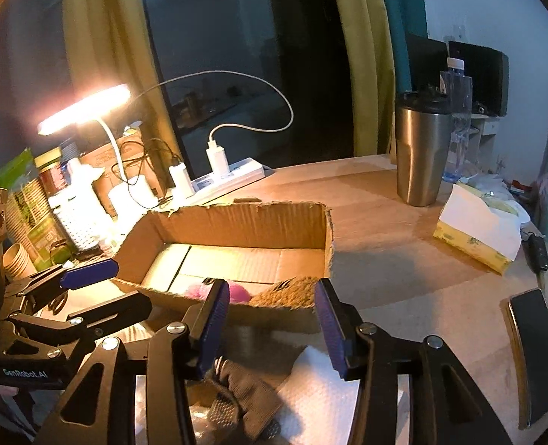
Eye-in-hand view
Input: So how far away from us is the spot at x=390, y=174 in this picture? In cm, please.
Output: 39.8
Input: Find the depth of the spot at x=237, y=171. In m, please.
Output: 0.457
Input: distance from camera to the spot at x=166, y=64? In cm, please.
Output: 55.3
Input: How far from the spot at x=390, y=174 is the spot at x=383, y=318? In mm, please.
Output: 297
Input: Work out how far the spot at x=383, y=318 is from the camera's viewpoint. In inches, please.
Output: 7.8
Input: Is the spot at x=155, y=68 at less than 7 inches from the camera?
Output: no
